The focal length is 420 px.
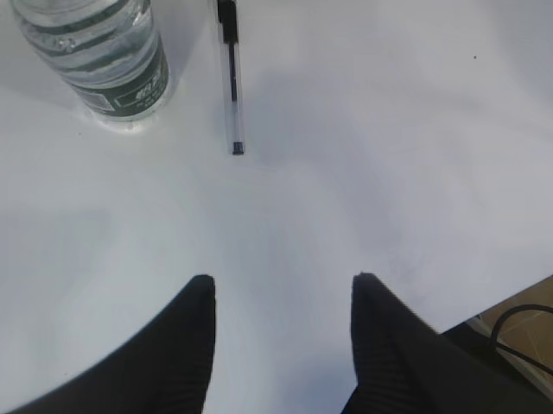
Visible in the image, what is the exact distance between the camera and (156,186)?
0.299m

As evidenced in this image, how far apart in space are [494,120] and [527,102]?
1.37 inches

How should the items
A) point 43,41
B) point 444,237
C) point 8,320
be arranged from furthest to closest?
point 444,237
point 8,320
point 43,41

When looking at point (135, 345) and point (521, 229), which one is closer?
point (135, 345)

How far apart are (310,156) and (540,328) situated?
80.3 centimetres

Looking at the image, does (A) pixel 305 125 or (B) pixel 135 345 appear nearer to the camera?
(B) pixel 135 345

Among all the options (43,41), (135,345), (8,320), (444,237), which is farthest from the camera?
(444,237)

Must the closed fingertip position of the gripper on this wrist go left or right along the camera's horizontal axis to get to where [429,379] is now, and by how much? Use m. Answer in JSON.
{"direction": "right", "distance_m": 0.022}

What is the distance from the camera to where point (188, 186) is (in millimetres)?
302

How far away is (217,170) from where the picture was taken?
0.307 metres

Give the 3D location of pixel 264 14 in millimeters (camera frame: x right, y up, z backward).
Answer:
(-9, 136, -324)

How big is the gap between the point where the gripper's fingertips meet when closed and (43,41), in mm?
151

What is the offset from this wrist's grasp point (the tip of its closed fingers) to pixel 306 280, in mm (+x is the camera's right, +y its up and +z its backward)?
(19, -32, -189)

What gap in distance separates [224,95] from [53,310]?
18.6cm

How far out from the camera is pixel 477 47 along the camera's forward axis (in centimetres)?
35.1

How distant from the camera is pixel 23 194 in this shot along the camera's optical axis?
0.284m

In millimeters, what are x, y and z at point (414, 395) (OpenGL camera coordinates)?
(23, -34, -72)

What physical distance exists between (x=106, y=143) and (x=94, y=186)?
31 millimetres

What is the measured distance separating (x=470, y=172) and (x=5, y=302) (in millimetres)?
346

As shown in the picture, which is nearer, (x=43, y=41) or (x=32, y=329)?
(x=43, y=41)

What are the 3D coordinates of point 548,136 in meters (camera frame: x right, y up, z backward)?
(0.224, 0.046, -0.354)

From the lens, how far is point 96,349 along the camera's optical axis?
28.2 centimetres

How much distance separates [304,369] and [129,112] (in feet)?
0.696

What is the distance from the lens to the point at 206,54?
0.314m

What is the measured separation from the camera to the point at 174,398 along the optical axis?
7.9 centimetres

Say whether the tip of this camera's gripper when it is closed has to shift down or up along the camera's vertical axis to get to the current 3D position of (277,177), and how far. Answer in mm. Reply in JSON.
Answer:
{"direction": "up", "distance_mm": 43}

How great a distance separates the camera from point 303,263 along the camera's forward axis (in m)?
0.311
